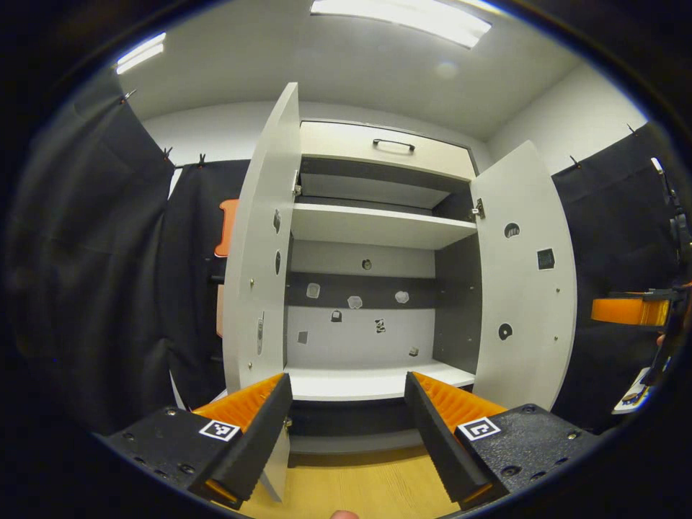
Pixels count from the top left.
<question>Does the camera see point (357, 114) from a shorter distance than point (432, 171)? Reply YES or NO.</question>
<answer>NO</answer>
<question>Which would the camera see as farther away: point (215, 219) or point (481, 147)?</question>
<answer>point (481, 147)</answer>
<question>Check whether the distance from the camera to point (171, 223) exceeds 290 millimetres. Reply YES or NO.</question>
<answer>YES</answer>
<question>Let me know the depth of point (207, 196). (Unit: millimeters) Number only.</question>
<answer>639</answer>
<question>Can you tell how far point (417, 137) is from the camera (millimeters)? Number only.</question>
<answer>304</answer>
